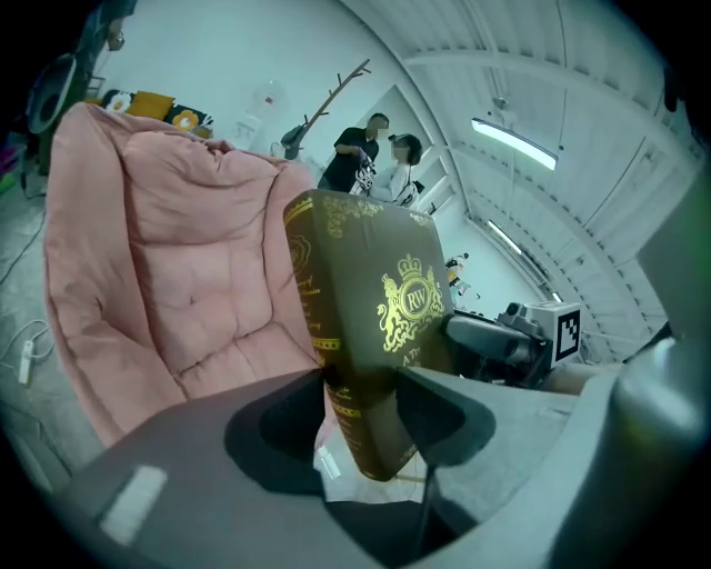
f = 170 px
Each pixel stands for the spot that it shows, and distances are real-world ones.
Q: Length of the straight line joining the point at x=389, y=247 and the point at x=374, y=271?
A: 21mm.
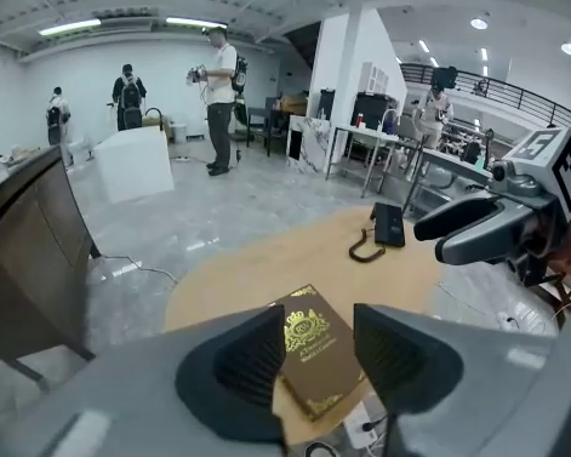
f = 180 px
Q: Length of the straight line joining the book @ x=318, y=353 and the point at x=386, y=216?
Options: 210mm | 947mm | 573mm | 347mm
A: 573mm
